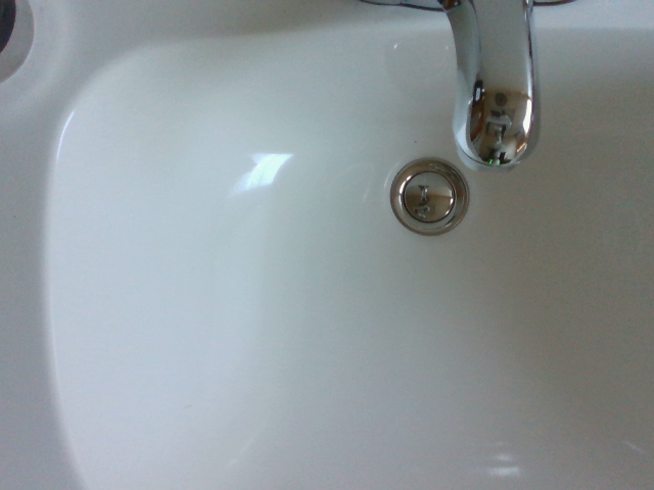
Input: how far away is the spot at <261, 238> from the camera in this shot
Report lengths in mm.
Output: 350 millimetres
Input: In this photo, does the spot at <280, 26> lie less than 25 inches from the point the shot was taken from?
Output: Yes
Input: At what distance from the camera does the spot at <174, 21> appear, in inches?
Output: 12.7 inches
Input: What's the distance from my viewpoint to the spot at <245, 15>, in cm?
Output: 32.4 centimetres
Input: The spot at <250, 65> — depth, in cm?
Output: 32.6 centimetres
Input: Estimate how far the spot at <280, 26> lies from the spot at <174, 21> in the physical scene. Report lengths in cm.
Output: 5.5 centimetres
